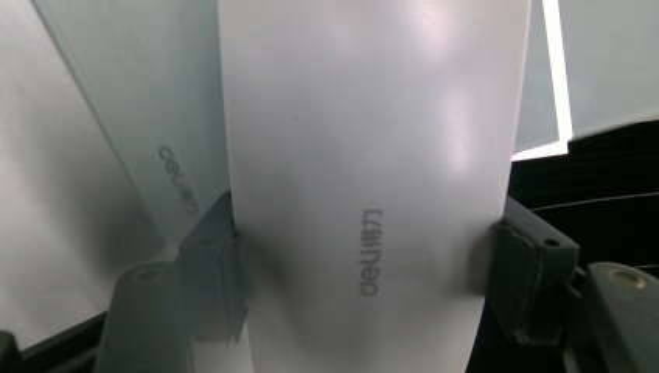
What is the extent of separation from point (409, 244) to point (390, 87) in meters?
0.032

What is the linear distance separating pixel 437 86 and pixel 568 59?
62 millimetres

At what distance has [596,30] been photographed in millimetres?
94

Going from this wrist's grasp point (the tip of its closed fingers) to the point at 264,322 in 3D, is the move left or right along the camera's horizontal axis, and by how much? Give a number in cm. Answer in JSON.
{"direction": "left", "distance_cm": 2.3}

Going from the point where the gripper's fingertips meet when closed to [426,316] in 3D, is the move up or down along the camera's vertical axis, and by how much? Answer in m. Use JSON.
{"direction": "down", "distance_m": 0.023}

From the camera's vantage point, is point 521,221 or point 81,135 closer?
point 521,221

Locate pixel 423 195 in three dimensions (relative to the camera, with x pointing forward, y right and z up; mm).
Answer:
(68, 19, -2)

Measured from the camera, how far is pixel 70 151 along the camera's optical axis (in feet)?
0.290

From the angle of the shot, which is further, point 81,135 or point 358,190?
point 81,135

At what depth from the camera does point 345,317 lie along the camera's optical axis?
75 millimetres

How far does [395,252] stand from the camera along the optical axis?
0.071 m

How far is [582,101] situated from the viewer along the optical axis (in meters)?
0.099

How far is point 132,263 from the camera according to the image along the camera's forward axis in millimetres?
100

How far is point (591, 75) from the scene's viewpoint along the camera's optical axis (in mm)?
97

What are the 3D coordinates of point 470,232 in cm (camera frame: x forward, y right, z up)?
(7.1, 3.0, -1.0)

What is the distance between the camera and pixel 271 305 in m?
0.075

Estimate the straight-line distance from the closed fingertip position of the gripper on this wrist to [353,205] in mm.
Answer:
45

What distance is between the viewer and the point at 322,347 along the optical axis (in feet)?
0.254

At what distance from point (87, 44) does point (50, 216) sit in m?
0.046

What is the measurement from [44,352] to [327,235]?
47 mm

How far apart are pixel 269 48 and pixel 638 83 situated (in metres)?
0.108

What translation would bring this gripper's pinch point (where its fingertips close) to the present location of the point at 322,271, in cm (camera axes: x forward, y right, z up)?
(-4.1, -1.0, -1.1)

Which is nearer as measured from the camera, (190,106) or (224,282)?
(224,282)

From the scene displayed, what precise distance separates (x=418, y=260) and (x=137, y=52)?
0.294ft

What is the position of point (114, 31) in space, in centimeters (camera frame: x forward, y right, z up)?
(8.9, -5.7, 4.1)
